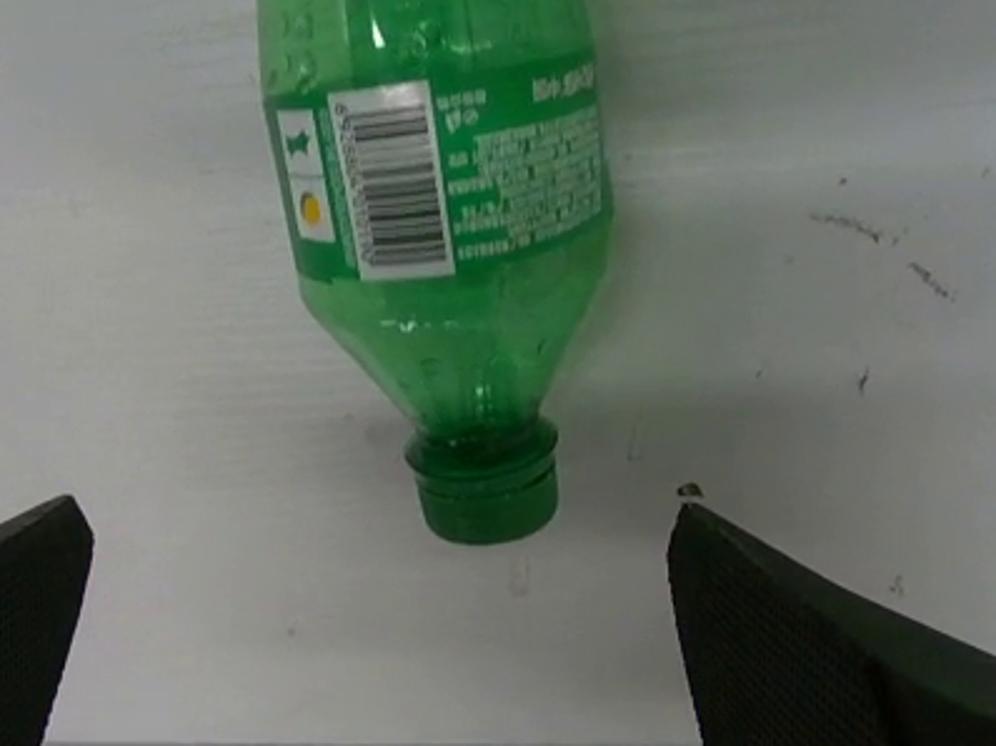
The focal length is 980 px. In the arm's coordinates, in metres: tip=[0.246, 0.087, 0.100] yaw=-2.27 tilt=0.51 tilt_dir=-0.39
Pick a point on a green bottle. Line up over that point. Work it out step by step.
Green bottle: at (424, 13)
Going straight down, the gripper lands at: (424, 410)
Offset right in the picture ≈ 0.001 m
Offset up in the picture ≈ 0.072 m
Picture right, in the arm's axes = (cos(yaw), sin(yaw)) = (cos(-2.27), sin(-2.27)) = (-0.644, -0.765)
Picture up, in the arm's axes = (-sin(yaw), cos(yaw)) = (0.765, -0.644)
Move = offset right * picture right + offset up * picture up = 0.001 * (-0.644, -0.765) + 0.072 * (0.765, -0.644) = (0.054, -0.047) m
New position = tip + move = (0.246, 0.087) + (0.054, -0.047) = (0.300, 0.040) m
Distance to move = sqrt(0.054^2 + (-0.047)^2) = 0.072 m
Lined up before moving (within 0.02 m)? 0.072 >= 0.02, so no
